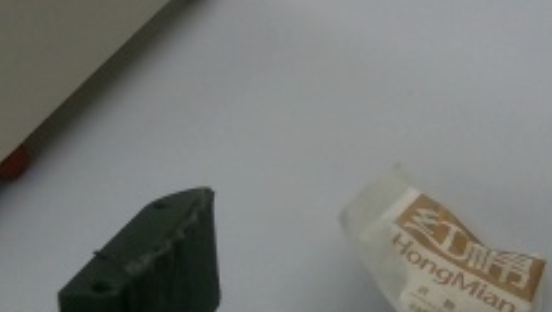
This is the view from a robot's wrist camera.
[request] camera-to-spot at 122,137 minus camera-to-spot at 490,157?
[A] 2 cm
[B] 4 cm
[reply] B
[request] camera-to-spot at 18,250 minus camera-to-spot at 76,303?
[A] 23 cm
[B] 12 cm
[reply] B
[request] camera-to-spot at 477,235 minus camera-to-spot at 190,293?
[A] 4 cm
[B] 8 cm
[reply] B
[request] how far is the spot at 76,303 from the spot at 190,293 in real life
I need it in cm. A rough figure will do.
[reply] 2 cm
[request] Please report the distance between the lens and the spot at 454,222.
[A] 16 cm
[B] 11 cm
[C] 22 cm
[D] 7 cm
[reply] A
